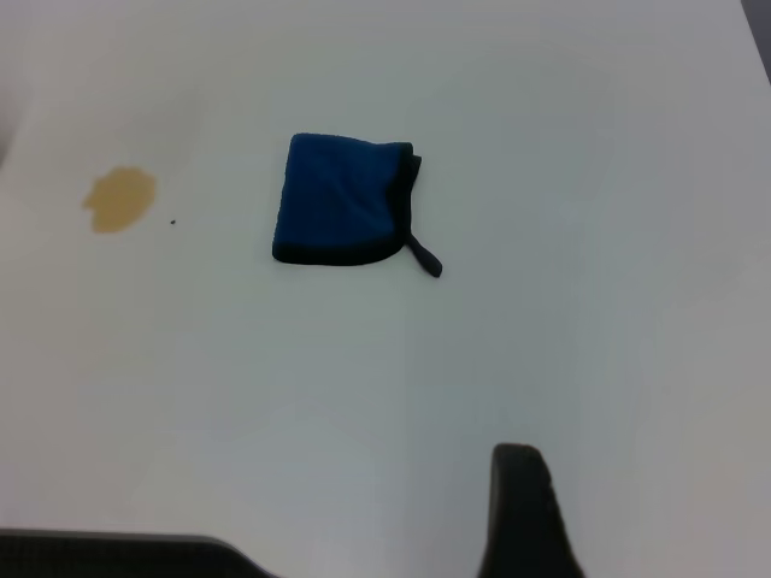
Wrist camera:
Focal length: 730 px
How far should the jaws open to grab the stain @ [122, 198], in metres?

0.057 m

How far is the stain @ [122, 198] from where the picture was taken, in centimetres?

60.1 cm

